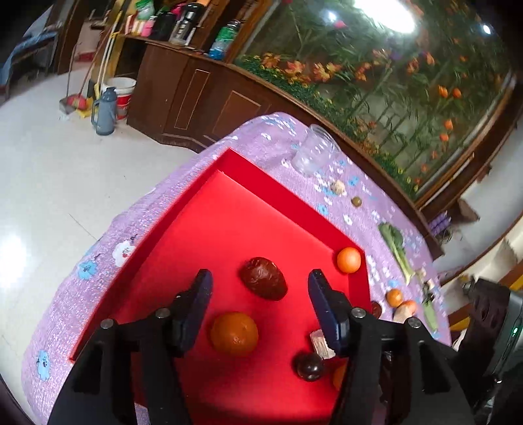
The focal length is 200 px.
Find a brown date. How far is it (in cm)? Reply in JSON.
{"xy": [263, 278], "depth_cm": 15.5}
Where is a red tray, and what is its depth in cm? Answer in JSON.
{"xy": [229, 209], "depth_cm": 20.6}
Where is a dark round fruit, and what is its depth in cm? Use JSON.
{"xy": [309, 366], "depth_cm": 12.7}
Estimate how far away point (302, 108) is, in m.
1.088
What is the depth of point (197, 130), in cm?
137.1
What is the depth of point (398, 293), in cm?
26.7
